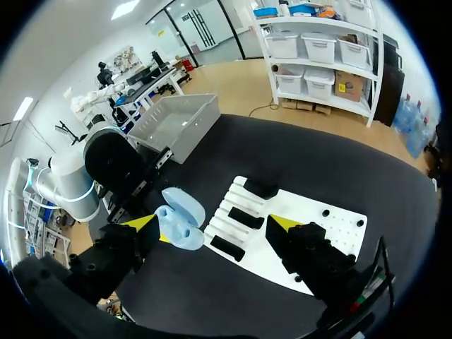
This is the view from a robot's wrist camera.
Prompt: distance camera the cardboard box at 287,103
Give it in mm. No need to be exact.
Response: around 1450 mm

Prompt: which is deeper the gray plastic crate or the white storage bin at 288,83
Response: the white storage bin

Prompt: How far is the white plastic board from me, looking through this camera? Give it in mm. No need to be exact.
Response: around 280 mm

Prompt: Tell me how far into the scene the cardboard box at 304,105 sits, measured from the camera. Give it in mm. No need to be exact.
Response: around 1331 mm

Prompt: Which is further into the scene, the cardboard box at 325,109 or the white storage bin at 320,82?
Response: the cardboard box

